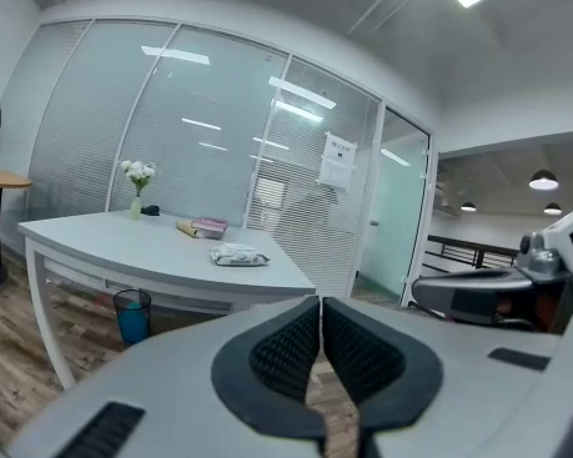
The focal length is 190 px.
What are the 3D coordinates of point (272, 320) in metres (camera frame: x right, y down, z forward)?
(-0.007, 0.043, 0.086)

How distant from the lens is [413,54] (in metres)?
1.62

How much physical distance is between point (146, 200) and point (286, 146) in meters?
1.19

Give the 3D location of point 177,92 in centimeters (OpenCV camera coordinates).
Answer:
(-92.5, -105.2, 122.6)

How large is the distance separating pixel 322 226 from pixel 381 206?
98.3 cm

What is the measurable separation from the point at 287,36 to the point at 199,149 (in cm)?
141.7

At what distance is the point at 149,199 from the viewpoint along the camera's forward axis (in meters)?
1.32

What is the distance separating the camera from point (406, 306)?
84.14 inches

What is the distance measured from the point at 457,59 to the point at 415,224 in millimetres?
2638

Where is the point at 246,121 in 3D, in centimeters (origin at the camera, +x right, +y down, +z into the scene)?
(-34.9, -85.8, 139.2)

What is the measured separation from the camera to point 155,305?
1462 mm

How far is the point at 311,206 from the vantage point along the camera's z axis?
5.352 ft

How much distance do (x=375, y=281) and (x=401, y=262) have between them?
534 millimetres

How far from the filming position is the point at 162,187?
133.3 cm

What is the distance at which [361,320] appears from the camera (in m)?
0.08

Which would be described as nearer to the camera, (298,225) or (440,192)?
(298,225)

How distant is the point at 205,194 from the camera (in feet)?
4.64

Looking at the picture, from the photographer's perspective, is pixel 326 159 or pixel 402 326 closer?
pixel 402 326

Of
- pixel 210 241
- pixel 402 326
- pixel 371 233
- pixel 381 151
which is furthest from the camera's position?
pixel 371 233

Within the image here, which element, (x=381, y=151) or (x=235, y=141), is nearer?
(x=235, y=141)

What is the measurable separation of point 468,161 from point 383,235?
2.52m

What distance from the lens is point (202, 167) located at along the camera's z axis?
4.521 ft

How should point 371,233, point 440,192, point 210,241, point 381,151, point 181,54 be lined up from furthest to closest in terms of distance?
point 440,192 → point 371,233 → point 381,151 → point 181,54 → point 210,241
